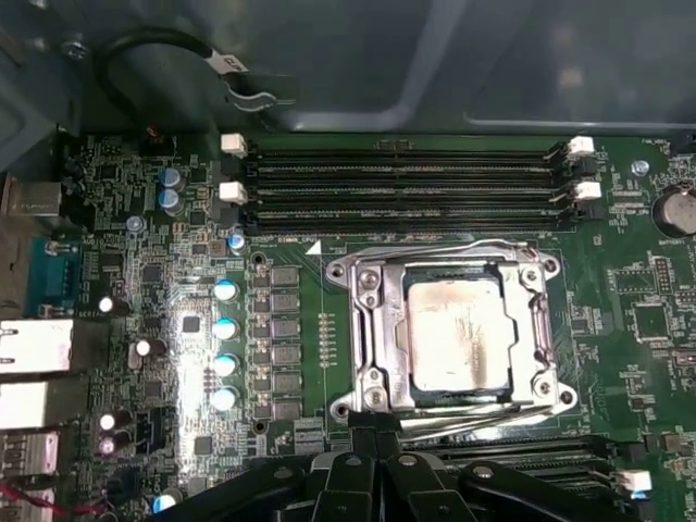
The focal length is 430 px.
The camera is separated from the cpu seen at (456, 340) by 17 centimeters.
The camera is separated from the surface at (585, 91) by 17 centimeters.
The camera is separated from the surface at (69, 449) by 15 centimeters.
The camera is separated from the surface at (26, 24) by 12 centimeters.
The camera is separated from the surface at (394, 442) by 13 centimeters.
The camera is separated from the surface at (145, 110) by 17 centimeters.
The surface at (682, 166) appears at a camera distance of 21 centimeters.
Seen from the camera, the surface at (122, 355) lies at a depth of 17 centimeters.
